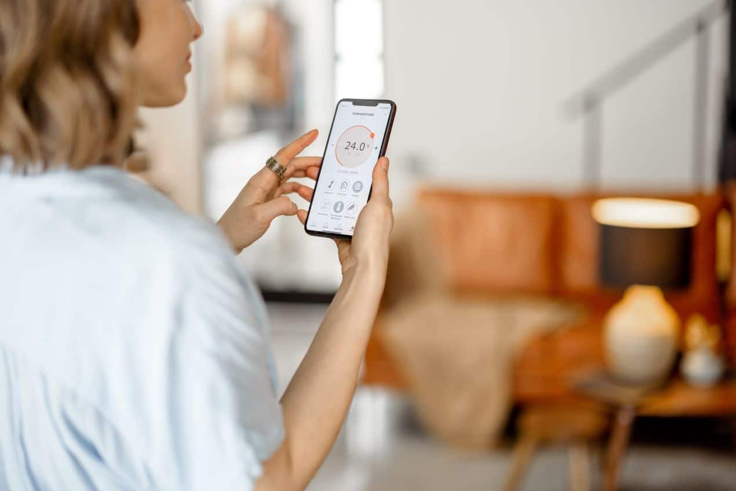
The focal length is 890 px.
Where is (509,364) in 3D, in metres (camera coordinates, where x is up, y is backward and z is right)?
(-0.43, -3.23, 0.51)

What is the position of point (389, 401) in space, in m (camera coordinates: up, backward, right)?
(-0.64, -3.67, 0.09)

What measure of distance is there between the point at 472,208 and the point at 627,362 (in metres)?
1.38

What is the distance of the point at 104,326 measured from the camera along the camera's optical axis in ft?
1.90

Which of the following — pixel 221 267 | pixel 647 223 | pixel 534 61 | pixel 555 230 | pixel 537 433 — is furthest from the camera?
pixel 534 61

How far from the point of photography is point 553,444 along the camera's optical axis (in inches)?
100

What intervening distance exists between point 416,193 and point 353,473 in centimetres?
152

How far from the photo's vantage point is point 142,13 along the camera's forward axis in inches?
25.7

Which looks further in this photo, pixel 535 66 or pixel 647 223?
pixel 535 66

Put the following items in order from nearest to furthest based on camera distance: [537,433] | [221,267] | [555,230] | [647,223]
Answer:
1. [221,267]
2. [537,433]
3. [647,223]
4. [555,230]

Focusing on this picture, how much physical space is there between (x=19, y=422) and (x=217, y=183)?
4.56 m

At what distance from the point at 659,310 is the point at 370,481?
1.04 m

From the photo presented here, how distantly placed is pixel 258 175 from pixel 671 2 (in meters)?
4.27

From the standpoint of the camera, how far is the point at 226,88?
5.13 meters

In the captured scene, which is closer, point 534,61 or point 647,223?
point 647,223

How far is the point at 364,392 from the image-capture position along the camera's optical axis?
374 centimetres

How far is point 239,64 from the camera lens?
16.8 ft

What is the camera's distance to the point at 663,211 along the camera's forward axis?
3.05 meters

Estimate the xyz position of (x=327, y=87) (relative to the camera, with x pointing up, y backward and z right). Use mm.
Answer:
(909, -5121, -236)

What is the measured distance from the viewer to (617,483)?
275 cm

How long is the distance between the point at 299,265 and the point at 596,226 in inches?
74.8

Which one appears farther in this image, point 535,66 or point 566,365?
point 535,66

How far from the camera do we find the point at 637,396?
256 centimetres
